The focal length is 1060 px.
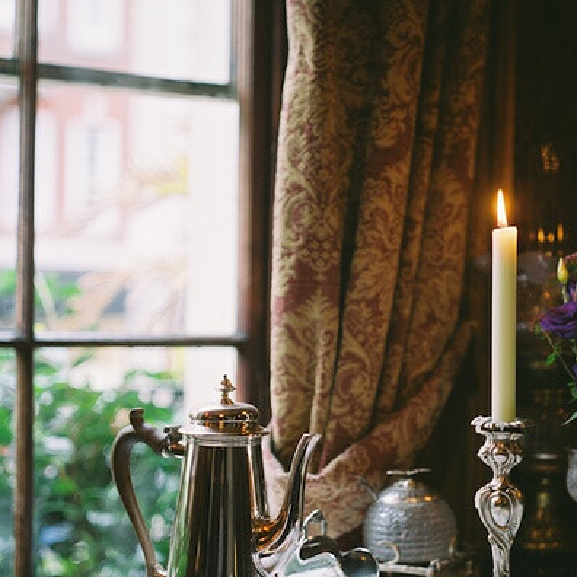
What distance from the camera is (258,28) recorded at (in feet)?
5.65

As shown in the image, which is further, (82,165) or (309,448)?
(82,165)

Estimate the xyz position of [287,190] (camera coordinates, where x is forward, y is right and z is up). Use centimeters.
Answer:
(156, 0, 14)

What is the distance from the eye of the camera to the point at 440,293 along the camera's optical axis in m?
1.61

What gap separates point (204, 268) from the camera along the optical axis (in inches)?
67.2

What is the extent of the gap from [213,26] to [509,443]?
904 millimetres

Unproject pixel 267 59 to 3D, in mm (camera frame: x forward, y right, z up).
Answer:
(1732, -33, 367)

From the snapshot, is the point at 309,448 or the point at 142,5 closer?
the point at 309,448

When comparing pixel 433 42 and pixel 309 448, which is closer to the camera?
pixel 309 448

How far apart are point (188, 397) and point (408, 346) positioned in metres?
0.35

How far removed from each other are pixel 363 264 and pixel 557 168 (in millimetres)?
343

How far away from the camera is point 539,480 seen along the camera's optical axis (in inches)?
55.7

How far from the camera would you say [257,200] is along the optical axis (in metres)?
1.73

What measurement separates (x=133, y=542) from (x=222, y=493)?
0.56m

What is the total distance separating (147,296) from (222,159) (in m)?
0.26

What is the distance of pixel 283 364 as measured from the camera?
61.0 inches

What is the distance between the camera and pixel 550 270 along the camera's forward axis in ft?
4.96

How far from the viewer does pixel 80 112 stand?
1.60 meters

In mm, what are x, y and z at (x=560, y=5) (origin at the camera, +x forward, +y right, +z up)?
(1660, 423, 440)

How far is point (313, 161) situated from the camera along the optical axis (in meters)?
1.55

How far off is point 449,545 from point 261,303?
541 millimetres
